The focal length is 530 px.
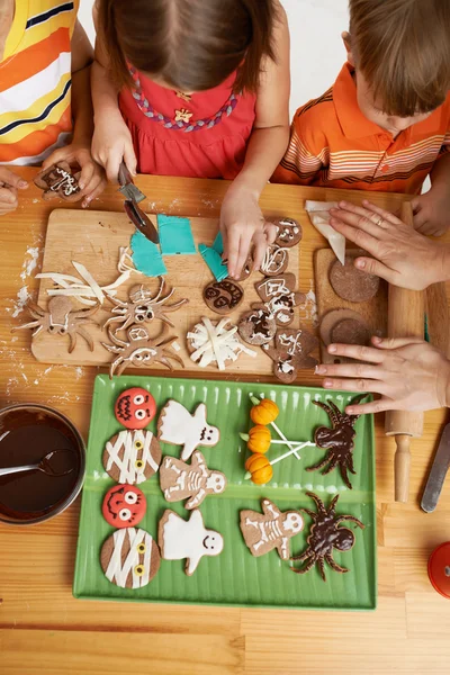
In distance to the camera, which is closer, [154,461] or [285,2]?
[154,461]

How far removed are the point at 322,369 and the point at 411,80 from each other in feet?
1.53

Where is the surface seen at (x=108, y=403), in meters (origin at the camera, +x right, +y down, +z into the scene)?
(-0.19, 0.11, 0.85)

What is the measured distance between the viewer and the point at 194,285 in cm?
92

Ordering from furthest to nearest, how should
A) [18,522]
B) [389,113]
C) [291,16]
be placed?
[291,16] > [389,113] > [18,522]

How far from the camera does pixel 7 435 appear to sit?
0.76m

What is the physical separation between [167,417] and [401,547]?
1.38 feet

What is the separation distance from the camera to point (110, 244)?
0.93 meters

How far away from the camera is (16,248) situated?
92 centimetres

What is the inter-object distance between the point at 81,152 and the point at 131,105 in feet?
0.46

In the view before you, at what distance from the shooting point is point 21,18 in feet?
2.77

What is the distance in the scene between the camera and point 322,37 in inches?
85.8

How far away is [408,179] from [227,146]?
1.31 feet

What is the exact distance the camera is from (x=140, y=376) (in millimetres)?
865

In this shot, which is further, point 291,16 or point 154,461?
point 291,16

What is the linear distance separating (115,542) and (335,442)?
1.23ft

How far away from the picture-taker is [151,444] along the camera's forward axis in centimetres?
83

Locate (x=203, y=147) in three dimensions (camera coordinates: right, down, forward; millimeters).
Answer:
(-44, -378, 1055)

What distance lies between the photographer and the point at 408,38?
779 millimetres

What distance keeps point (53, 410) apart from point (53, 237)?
1.06 ft

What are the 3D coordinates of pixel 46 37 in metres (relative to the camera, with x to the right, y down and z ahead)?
(-0.31, -0.51, 0.91)

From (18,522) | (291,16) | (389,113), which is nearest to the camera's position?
(18,522)

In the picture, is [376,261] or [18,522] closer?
[18,522]
